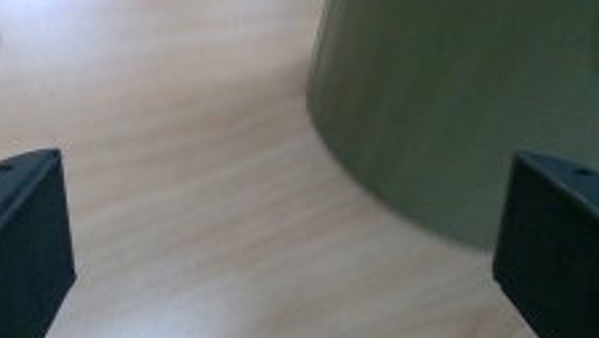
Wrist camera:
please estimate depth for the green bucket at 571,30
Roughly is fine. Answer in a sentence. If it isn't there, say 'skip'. The distance between the lens and the green bucket at 571,30 is 174 mm.
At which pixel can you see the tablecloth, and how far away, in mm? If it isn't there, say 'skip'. skip
